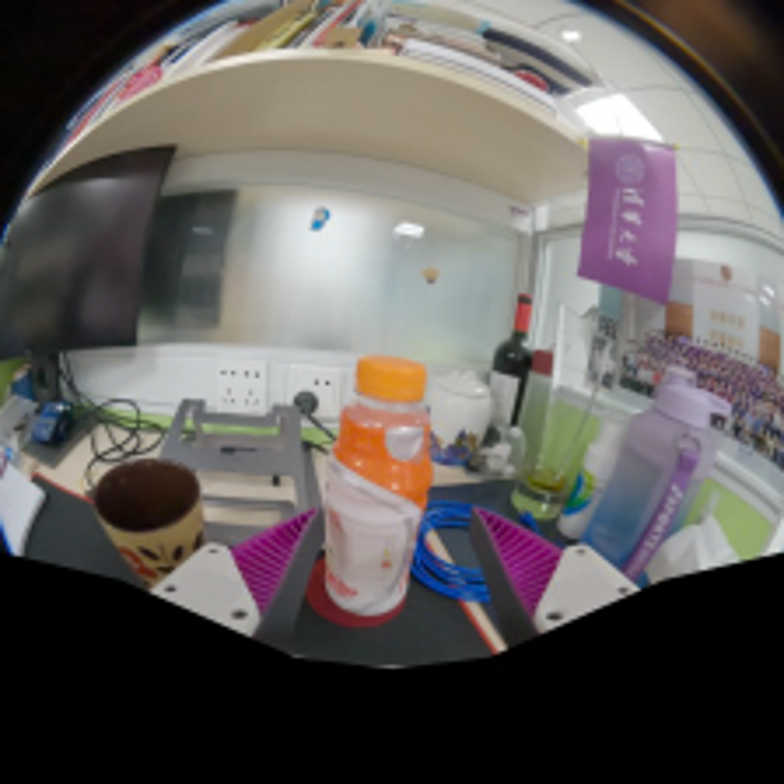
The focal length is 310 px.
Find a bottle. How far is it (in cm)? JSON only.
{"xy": [379, 470], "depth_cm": 15.5}
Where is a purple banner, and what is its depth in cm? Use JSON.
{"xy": [624, 246], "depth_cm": 21.0}
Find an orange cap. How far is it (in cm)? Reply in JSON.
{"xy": [376, 376], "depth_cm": 15.1}
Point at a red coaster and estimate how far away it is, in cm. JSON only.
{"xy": [316, 593], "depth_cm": 20.1}
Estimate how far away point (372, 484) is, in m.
0.155
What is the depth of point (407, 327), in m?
0.500
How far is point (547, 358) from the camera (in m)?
0.399
